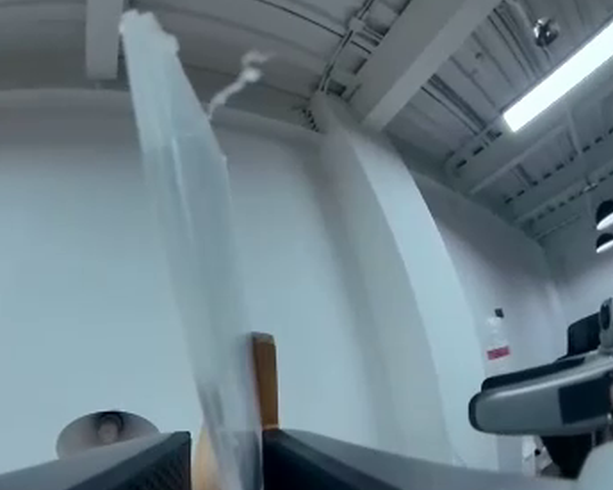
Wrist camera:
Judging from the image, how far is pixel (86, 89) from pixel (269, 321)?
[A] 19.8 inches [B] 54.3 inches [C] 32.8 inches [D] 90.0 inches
B
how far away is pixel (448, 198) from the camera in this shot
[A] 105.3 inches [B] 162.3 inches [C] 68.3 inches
A
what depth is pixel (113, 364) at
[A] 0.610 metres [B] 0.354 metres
A
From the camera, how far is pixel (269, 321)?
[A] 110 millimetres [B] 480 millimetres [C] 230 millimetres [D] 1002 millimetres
D
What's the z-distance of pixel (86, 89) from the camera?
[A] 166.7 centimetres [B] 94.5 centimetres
B
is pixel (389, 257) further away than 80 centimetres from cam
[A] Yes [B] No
A
